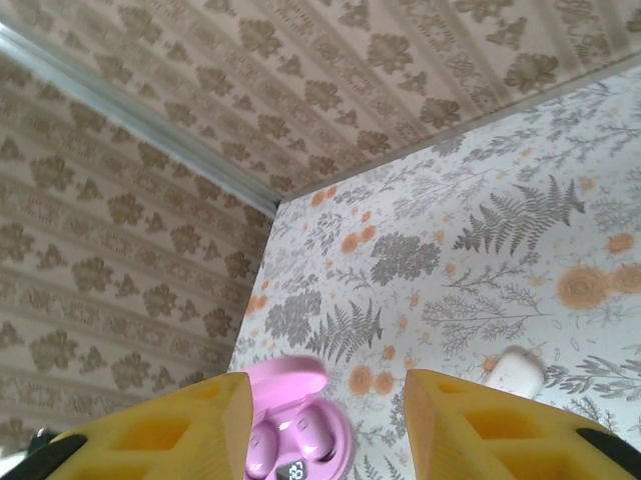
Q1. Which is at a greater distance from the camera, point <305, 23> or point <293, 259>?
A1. Comparing point <293, 259> and point <305, 23>, the more distant object is point <293, 259>.

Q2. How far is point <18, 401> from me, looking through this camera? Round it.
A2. Point <18, 401> has a depth from the camera of 62 cm.

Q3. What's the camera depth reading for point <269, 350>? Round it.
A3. Relative to the camera, point <269, 350> sits at a depth of 71 cm.

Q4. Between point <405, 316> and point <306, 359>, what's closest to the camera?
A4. Looking at point <405, 316> and point <306, 359>, the camera sits closer to point <306, 359>.

